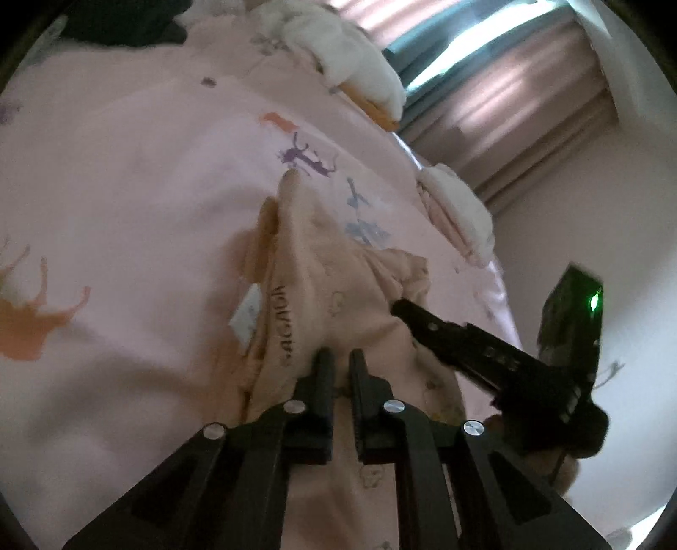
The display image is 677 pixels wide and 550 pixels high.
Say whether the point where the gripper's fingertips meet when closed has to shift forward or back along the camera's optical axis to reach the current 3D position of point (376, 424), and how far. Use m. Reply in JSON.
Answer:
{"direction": "back", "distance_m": 0.058}

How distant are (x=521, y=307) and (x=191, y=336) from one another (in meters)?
1.461

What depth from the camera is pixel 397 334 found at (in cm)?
13.7

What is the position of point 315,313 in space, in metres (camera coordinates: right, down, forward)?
(-0.012, 0.011, 0.120)

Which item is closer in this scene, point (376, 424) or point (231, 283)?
point (376, 424)

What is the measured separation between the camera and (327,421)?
0.239 feet

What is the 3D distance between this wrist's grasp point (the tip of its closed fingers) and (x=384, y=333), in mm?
26

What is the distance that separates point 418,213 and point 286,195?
1.402 ft

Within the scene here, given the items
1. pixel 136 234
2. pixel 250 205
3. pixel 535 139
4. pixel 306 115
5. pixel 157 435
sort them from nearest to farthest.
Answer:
1. pixel 157 435
2. pixel 136 234
3. pixel 250 205
4. pixel 306 115
5. pixel 535 139

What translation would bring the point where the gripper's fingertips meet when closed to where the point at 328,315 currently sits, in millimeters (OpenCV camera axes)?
(-6, -22, -4)

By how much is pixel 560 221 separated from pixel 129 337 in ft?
5.576

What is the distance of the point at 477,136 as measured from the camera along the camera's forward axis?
1083 millimetres

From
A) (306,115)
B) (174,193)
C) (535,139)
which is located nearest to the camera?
(174,193)

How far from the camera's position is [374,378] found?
0.095 metres

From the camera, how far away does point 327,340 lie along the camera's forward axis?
12.1 centimetres

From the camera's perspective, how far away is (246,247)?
0.464 ft

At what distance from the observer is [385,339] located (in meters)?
0.133

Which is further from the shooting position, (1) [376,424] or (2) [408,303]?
(2) [408,303]

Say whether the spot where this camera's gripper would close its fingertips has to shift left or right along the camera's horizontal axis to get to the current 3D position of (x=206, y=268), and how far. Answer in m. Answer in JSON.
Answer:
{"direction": "left", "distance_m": 0.065}

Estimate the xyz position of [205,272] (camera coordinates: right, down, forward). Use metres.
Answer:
(-0.064, -0.008, 0.112)

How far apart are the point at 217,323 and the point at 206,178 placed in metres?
0.104

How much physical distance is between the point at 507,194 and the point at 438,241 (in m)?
1.253

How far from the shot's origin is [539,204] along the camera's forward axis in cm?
118.1

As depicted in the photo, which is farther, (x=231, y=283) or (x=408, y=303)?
(x=408, y=303)

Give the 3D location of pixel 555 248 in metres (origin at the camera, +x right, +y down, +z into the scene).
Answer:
(1.169, -0.228, 1.048)

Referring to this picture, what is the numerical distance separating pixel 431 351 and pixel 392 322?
0.031 meters

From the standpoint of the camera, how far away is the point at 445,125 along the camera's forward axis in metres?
1.055
